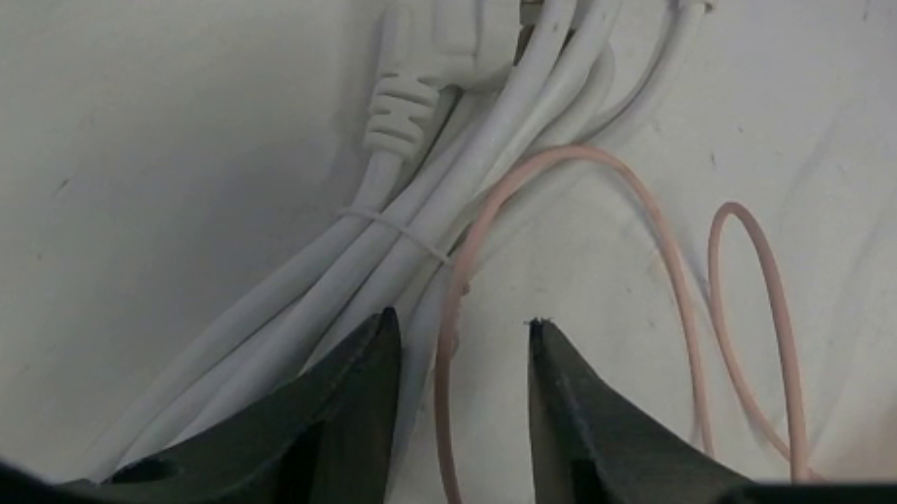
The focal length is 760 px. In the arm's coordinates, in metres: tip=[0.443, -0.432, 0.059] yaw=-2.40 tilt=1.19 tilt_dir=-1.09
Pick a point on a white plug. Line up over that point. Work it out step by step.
White plug: at (452, 26)
Where the gripper would land: (413, 342)
Offset right in the picture: about -0.002 m
Offset up in the picture: about 0.068 m
Picture right, in the arm's axes = (cos(yaw), sin(yaw)) = (cos(-2.40), sin(-2.40)) = (-0.737, -0.675)
Picture up, in the arm's axes = (-sin(yaw), cos(yaw)) = (0.675, -0.737)
Move = offset right * picture right + offset up * picture up = -0.002 * (-0.737, -0.675) + 0.068 * (0.675, -0.737) = (0.047, -0.049) m
Goal = tip + move = (0.443, -0.432) + (0.047, -0.049) = (0.490, -0.481) m
Length of the move = sqrt(0.047^2 + (-0.049)^2) = 0.068 m
Already lined up (within 0.02 m)? 0.068 >= 0.02, so no
